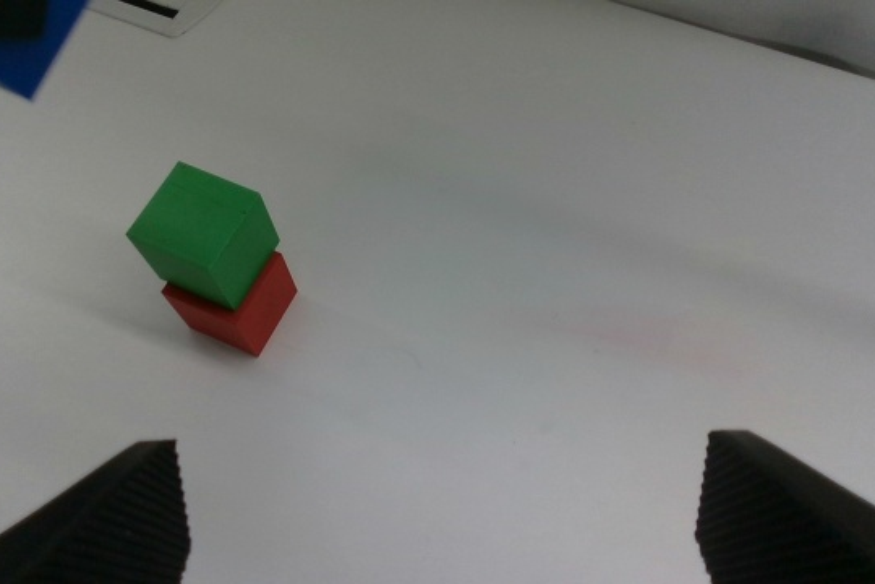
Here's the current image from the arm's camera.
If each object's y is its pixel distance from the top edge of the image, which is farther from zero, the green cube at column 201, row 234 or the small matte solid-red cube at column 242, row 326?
the small matte solid-red cube

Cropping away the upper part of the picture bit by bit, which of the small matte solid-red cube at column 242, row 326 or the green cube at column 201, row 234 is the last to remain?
the small matte solid-red cube

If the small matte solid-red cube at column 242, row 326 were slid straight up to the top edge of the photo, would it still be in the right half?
no

